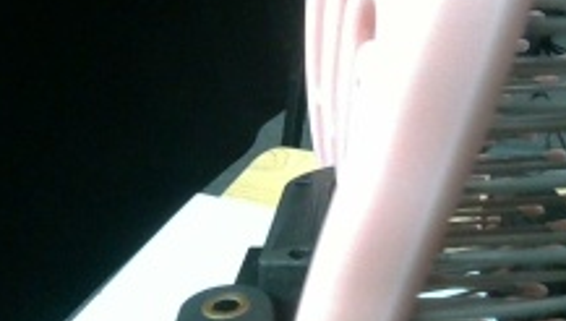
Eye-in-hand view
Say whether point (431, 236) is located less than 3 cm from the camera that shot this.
No.
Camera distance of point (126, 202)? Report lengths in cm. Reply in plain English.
Point (126, 202) is at a depth of 119.3 cm.
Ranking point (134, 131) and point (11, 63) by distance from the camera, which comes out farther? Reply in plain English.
Between point (11, 63) and point (134, 131), the one that lies farther from the camera is point (134, 131).
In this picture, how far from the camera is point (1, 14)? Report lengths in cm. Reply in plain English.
From where the picture was taken, point (1, 14) is about 98.0 cm away.
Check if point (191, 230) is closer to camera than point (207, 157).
Yes.
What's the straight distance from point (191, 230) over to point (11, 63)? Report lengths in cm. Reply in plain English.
A string stretched from point (191, 230) to point (11, 63) would measure 65.2 cm.
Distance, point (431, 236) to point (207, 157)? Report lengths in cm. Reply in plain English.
The real-world distance between point (431, 236) and point (207, 157) is approximately 127.6 cm.
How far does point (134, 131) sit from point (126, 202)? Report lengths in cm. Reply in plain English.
Measured point to point, point (126, 202) and point (134, 131) are 14.4 cm apart.
